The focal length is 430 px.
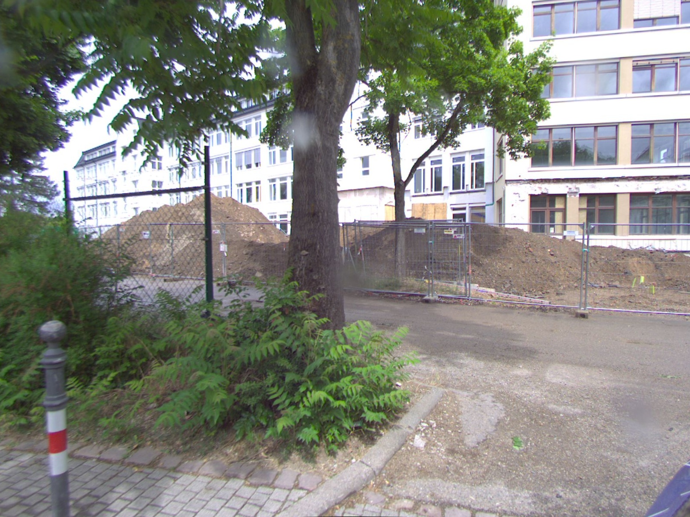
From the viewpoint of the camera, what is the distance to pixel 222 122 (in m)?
2.78

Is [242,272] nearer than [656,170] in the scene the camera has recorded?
Yes

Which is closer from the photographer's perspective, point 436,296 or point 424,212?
point 436,296

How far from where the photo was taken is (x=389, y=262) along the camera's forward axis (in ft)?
52.1

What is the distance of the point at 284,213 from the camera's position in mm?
49805

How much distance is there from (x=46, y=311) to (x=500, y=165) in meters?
32.5

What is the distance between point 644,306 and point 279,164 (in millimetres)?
43773

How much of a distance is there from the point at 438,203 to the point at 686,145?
18025 mm

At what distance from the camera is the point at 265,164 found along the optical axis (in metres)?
51.6

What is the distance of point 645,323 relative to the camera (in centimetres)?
846

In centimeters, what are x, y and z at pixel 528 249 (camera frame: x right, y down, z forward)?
(668, -32, 1543)

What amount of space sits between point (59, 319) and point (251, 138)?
8.41 feet

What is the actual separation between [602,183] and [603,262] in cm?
1152

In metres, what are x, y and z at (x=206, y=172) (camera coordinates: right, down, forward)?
(-1.28, -0.77, 3.99)

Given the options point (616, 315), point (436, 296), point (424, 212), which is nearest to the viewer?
point (616, 315)

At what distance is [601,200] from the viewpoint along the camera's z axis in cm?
2639

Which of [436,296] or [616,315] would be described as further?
[436,296]

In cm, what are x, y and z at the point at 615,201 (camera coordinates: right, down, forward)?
(1766, -358, 2749)

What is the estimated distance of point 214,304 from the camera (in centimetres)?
410

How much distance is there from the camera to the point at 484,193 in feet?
112

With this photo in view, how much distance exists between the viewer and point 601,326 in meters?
8.05

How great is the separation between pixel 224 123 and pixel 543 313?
8.87 metres

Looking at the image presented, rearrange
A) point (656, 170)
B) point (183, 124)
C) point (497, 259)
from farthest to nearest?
point (656, 170)
point (497, 259)
point (183, 124)
